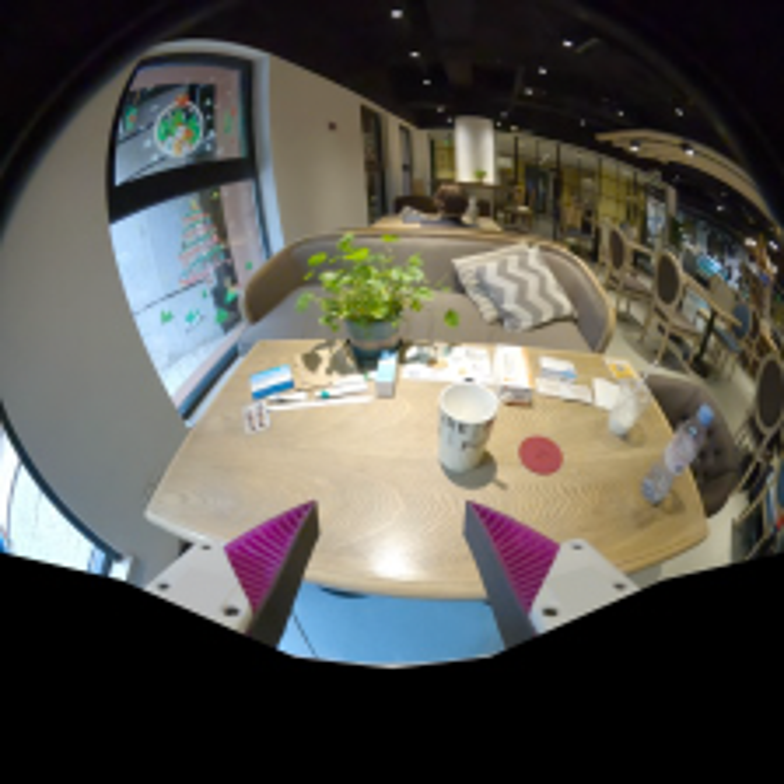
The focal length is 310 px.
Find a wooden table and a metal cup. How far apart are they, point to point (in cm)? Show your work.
Wooden table: at (351, 519), depth: about 44.3 cm
Metal cup: at (467, 428), depth: about 42.5 cm
Difference in the image plane: about 22.4 cm
Depth difference = 44.3 - 42.5 = 1.8 cm
Distance = sqrt(difference in the image plane^2 + depth difference^2) = sqrt(22.4^2 + 1.8^2) = 22.5 cm
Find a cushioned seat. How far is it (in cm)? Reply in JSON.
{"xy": [474, 330], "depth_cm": 129.8}
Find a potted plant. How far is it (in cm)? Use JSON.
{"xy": [379, 295], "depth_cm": 63.4}
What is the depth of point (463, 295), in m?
1.562
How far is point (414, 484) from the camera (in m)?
0.490
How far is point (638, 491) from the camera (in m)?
0.417
